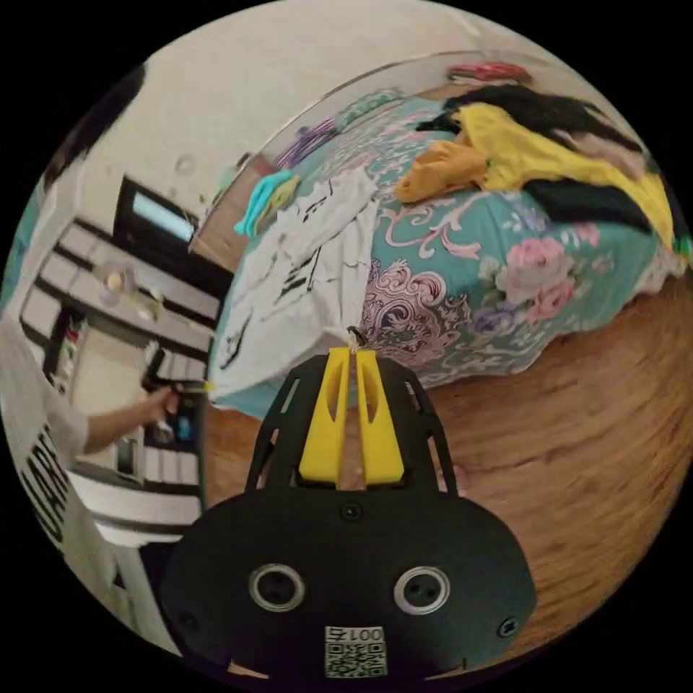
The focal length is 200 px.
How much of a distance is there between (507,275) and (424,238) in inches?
4.14

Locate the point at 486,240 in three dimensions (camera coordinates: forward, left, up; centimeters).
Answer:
(16.0, -14.3, 11.7)

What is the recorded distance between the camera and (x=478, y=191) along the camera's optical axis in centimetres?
18.0

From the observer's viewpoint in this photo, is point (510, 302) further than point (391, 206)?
No

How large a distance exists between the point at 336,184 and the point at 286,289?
345 millimetres

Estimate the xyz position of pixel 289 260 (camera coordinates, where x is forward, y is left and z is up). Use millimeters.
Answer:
(423, 132, 212)

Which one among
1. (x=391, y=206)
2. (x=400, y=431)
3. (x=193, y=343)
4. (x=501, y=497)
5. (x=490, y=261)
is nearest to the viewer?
(x=400, y=431)

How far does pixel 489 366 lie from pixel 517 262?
26.0cm

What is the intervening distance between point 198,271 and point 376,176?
3.041 m

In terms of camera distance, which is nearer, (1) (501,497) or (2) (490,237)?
(2) (490,237)

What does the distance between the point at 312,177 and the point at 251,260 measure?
1.529 feet

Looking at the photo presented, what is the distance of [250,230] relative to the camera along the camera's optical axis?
0.755 metres

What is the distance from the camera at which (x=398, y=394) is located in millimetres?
85

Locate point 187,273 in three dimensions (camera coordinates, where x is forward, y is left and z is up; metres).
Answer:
(2.174, 2.242, 1.109)

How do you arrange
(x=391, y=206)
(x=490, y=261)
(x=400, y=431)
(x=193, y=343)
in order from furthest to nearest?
(x=193, y=343) → (x=391, y=206) → (x=490, y=261) → (x=400, y=431)

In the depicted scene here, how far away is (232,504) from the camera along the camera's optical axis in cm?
4.3

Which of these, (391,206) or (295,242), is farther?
(295,242)

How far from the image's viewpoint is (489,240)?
0.519 feet

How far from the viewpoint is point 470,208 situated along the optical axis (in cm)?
18.0

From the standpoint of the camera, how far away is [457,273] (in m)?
0.177

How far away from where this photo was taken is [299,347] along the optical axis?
298mm

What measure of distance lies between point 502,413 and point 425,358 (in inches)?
17.48

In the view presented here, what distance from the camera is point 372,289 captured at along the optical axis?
23.3cm
